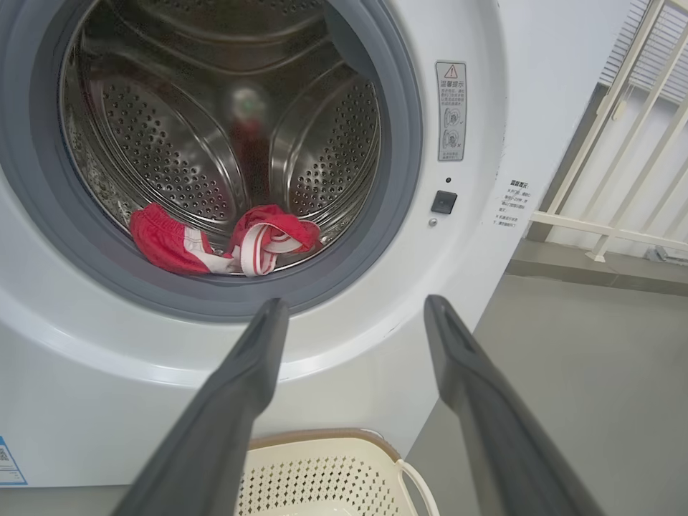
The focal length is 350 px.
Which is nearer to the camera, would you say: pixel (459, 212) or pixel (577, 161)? pixel (459, 212)
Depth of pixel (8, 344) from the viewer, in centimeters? 31.3 centimeters
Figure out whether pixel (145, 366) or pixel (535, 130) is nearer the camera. pixel (535, 130)
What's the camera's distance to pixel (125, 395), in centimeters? 37.2 centimeters
